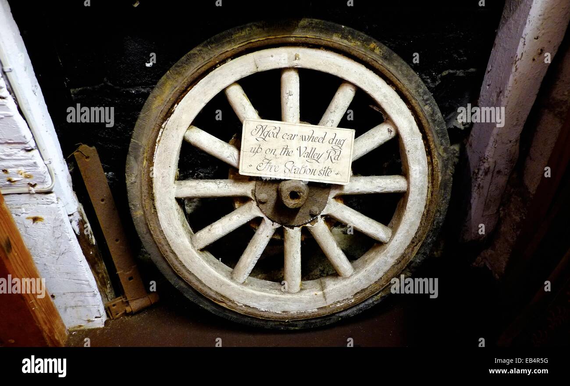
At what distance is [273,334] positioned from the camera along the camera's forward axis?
156 cm

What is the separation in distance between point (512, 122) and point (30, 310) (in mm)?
1742

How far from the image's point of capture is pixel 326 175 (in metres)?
1.35

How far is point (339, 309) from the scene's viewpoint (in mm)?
1513

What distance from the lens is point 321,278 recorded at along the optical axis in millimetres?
1549

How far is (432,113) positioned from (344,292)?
0.67 meters

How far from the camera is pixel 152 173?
1.34 meters

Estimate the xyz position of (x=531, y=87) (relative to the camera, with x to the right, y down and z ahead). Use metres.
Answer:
(0.81, -0.35, 1.42)

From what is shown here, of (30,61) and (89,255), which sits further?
(89,255)

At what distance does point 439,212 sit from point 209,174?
84cm

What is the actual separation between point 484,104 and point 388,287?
2.44ft

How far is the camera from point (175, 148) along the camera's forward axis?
133 cm

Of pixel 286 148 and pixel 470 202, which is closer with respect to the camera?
pixel 286 148

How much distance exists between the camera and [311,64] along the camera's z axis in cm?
129

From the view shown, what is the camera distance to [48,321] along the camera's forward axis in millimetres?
1504

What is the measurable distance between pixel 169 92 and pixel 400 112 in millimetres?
710

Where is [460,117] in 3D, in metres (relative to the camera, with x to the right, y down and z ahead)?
(0.66, -0.28, 1.62)

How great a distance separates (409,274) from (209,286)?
2.26 feet

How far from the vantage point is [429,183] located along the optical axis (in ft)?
4.61

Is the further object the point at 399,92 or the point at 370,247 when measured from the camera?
the point at 370,247

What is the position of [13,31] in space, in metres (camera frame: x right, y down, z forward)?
(-0.77, -0.46, 1.22)
